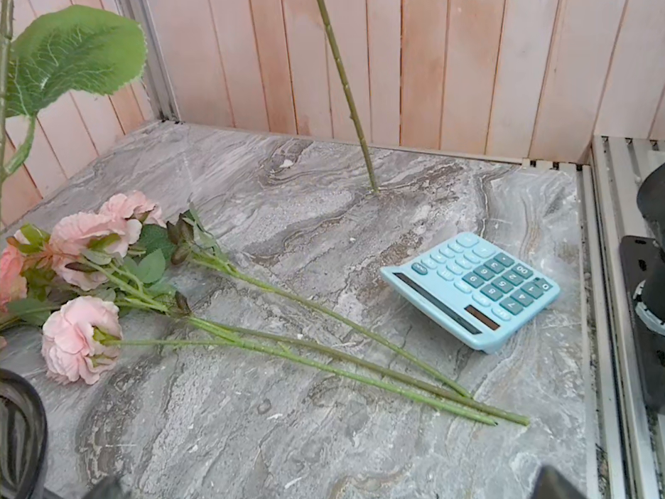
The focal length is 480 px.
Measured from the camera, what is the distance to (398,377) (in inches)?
16.54

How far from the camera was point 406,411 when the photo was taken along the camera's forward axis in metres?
0.400

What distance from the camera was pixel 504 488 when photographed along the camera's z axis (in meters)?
0.352

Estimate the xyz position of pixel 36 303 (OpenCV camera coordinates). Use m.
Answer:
(-0.283, 0.047, 0.457)

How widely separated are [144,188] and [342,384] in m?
0.417

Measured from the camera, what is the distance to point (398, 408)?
1.318 ft

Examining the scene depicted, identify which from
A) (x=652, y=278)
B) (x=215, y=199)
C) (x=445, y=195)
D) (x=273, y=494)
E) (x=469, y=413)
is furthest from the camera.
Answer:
(x=215, y=199)

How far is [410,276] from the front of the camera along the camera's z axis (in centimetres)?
46.6

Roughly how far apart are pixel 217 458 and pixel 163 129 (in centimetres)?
57.3

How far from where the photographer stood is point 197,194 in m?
0.650

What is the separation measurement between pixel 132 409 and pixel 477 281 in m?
0.332

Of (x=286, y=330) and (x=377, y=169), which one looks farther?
(x=377, y=169)

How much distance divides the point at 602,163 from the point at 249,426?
1.727 feet

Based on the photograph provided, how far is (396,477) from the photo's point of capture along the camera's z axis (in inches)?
14.34

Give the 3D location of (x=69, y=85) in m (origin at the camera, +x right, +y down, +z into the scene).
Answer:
(-0.108, -0.063, 0.191)

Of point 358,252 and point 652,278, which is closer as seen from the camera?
point 652,278

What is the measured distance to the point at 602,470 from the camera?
1.174ft

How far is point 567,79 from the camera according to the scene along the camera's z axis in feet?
2.079

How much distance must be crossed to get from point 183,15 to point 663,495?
2.653 ft

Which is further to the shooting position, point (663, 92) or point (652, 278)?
point (663, 92)

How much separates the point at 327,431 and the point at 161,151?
1.716 feet

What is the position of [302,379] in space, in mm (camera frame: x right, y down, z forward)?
(-27, 107, 430)

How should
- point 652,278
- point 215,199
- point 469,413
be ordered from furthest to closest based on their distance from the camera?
point 215,199, point 652,278, point 469,413
